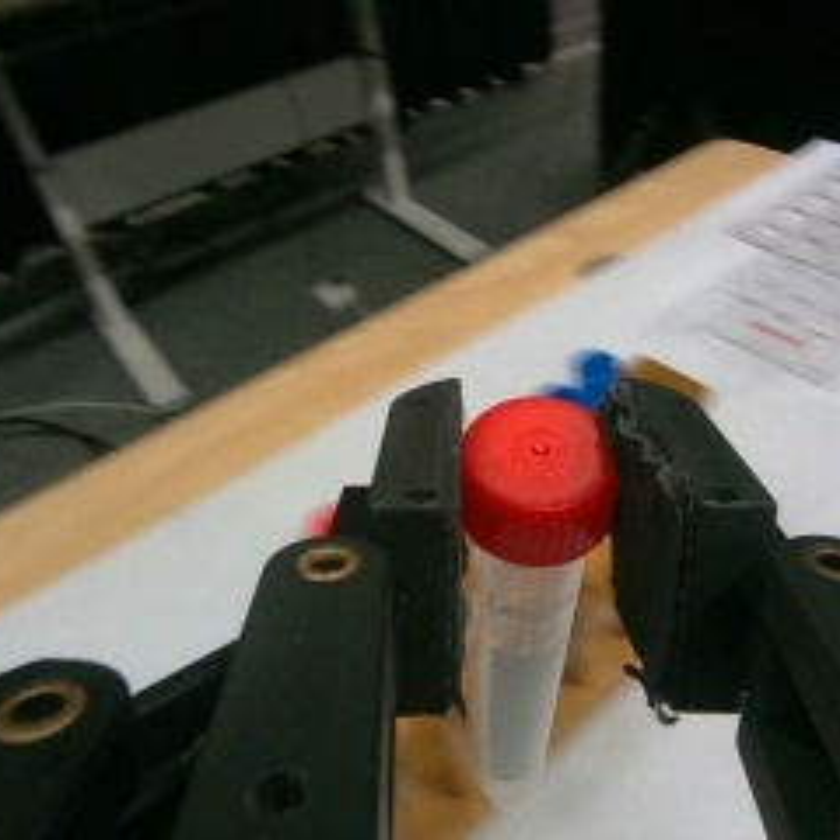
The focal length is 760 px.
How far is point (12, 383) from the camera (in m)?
1.613
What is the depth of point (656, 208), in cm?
63.9
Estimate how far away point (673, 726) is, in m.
0.295
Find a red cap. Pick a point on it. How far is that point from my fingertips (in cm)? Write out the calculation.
Where the fingertips would meet: pixel (530, 471), depth ≈ 11.4 cm
Red cap: pixel (533, 460), depth ≈ 9.3 cm
Forward = object depth - fingertip depth = 9.3 - 11.4 = -2.1 cm
Right of the fingertips ≈ -0.1 cm
Down from the fingertips ≈ -0.3 cm
Total distance = √(forward² + right² + down²) = √((-2.1)² + (-0.1)² + (-0.3)²) = 2.1 cm
